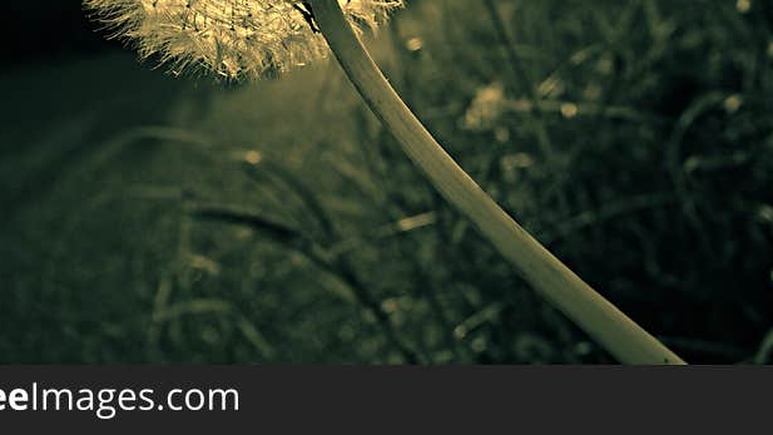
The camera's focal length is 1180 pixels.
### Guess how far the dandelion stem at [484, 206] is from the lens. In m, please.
around 0.12 metres

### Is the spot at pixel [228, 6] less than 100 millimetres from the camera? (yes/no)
no

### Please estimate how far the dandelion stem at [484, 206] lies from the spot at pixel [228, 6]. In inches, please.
around 2 inches

